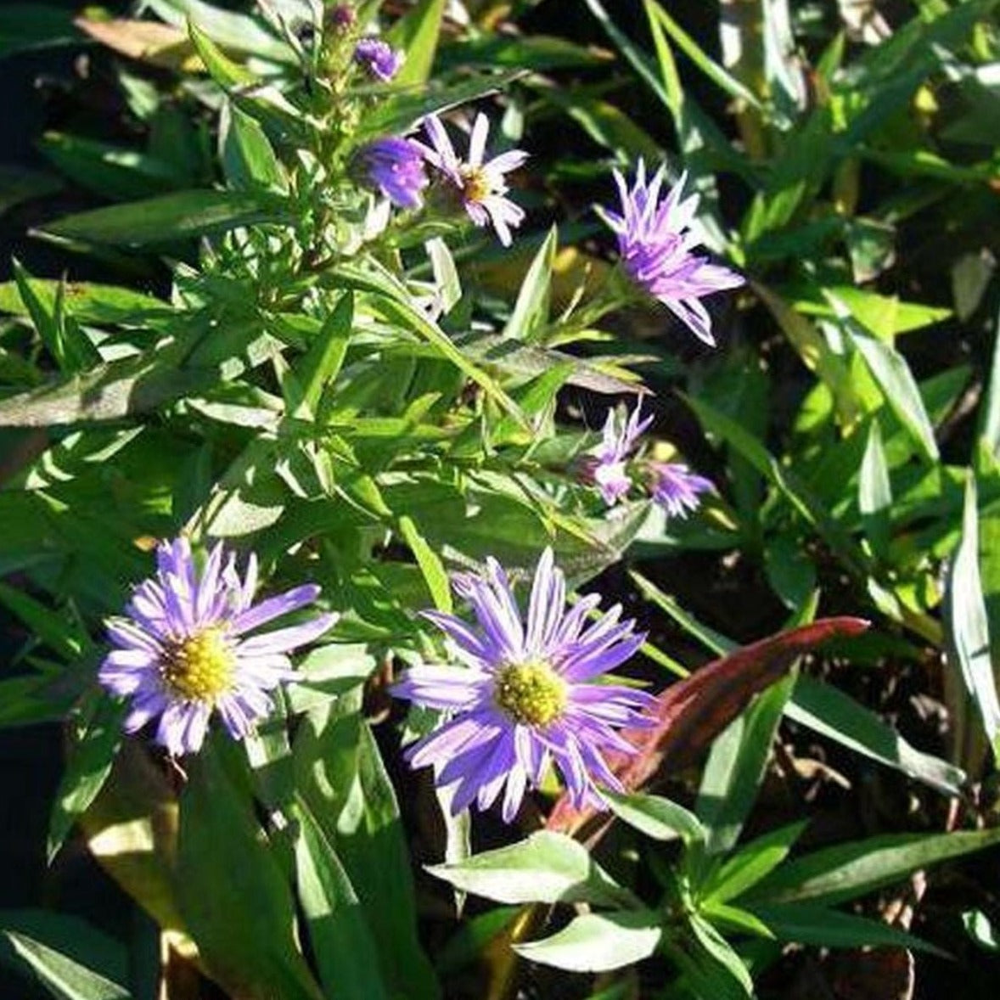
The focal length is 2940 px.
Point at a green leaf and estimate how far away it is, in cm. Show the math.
Position in the image: (166, 218)
Opposite edges: (42, 230), (280, 206)
Size in pixels = sqrt((280 - 42)^2 + (230 - 206)^2) = 239 px
Actual size ≈ 3.1 cm
Depth = focal length * actual size / size in pixels = 2940 * 3.1 / 239 = 38.1 cm
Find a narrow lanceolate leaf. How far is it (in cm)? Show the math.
Position in the image: (708, 707)
Opposite edges: (546, 824), (846, 617)
Size in pixels = sqrt((846 - 546)^2 + (824 - 617)^2) = 364 px
Actual size ≈ 5.4 cm
Depth = focal length * actual size / size in pixels = 2940 * 5.4 / 364 = 43.6 cm
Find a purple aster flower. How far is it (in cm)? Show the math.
Position in the image: (526, 693)
Opposite edges: (458, 811), (564, 577)
Size in pixels = sqrt((564 - 458)^2 + (811 - 577)^2) = 257 px
Actual size ≈ 3.2 cm
Depth = focal length * actual size / size in pixels = 2940 * 3.2 / 257 = 36.6 cm
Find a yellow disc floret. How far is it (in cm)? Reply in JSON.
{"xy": [530, 693], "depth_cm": 36.6}
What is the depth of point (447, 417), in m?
0.405
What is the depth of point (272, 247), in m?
0.395
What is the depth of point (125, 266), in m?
0.518
